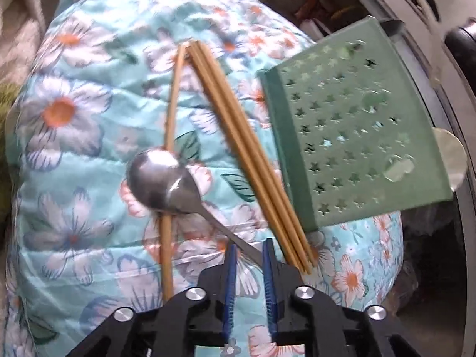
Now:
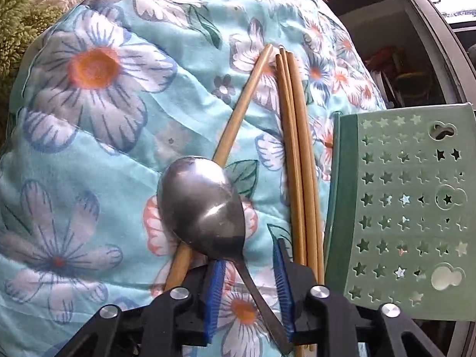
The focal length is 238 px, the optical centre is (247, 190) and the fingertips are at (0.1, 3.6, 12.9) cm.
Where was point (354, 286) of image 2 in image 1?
[321, 204]
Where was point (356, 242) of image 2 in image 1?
[308, 167]
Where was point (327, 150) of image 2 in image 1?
[260, 103]
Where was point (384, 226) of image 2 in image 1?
[326, 145]
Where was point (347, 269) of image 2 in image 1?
[309, 192]
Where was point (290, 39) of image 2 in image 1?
[197, 29]
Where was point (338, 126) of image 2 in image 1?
[265, 81]
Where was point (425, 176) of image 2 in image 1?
[347, 91]
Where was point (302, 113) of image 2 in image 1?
[223, 82]
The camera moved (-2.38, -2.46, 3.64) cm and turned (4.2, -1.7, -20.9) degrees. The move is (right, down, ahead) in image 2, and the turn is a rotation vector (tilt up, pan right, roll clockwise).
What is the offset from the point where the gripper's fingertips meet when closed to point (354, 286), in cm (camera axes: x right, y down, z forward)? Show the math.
In image 1: (321, 204)
Lens distortion: too large to triangulate
Depth by eye ≈ 15.9 cm
Right of the camera ≈ 8.3 cm
Down from the camera ≈ 7.4 cm
From the fingertips = (right, down, depth) − fingertips = (8.3, 7.4, 15.9) − (0.1, 3.6, 12.9) = (8.2, 3.8, 3.0) cm
Between the fingers? no
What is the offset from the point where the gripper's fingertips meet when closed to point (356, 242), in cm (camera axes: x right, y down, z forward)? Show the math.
In image 1: (308, 167)
Lens distortion: too large to triangulate
Depth by eye ≈ 17.0 cm
Right of the camera ≈ 8.6 cm
Down from the camera ≈ 4.0 cm
From the fingertips = (right, down, depth) − fingertips = (8.6, 4.0, 17.0) − (0.1, 3.6, 12.9) = (8.5, 0.4, 4.1) cm
Between the fingers? no
